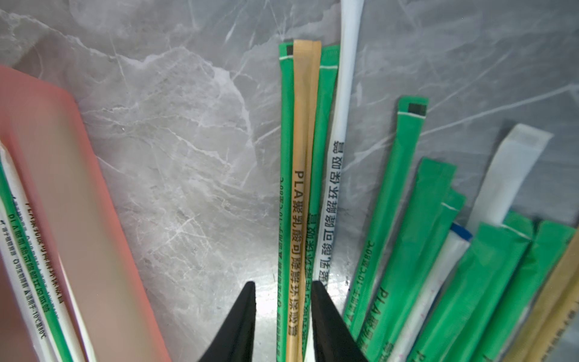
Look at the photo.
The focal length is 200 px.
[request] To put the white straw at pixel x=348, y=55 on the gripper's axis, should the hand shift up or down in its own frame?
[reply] It's up.
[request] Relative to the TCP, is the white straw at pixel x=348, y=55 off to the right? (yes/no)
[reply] Yes
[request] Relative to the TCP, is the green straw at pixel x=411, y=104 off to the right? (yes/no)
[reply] Yes
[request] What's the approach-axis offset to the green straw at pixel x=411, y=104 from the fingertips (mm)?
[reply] 43 mm or so.
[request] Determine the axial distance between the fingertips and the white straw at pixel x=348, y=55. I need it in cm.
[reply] About 6.1 cm.
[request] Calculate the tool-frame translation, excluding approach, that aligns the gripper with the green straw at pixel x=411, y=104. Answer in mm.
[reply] Move 62 mm right and 73 mm up.
